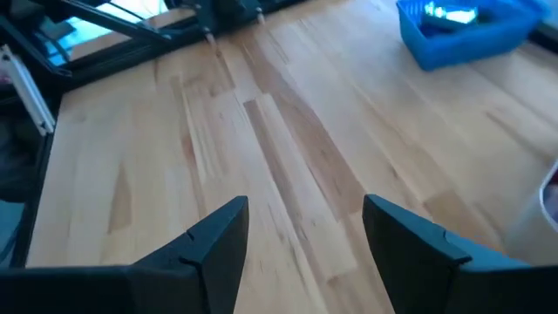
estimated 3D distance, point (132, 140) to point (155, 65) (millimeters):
188
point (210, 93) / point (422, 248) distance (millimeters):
443
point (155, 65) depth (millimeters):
543
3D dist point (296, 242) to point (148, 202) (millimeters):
199
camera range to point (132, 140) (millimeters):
433
